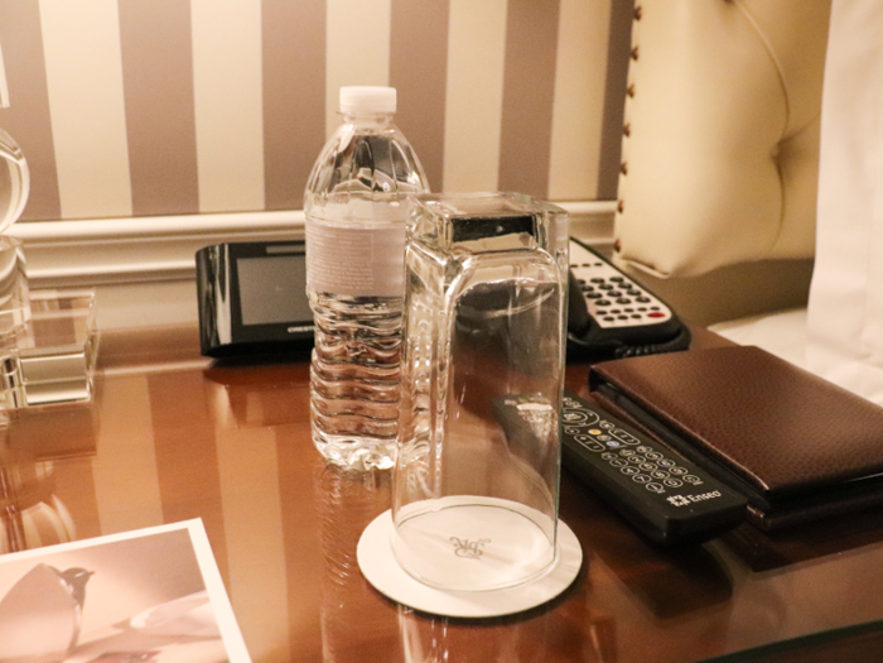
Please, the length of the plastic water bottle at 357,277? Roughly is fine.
196 millimeters
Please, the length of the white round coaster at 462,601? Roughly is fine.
88 millimeters
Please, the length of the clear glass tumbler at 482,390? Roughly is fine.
173 millimeters
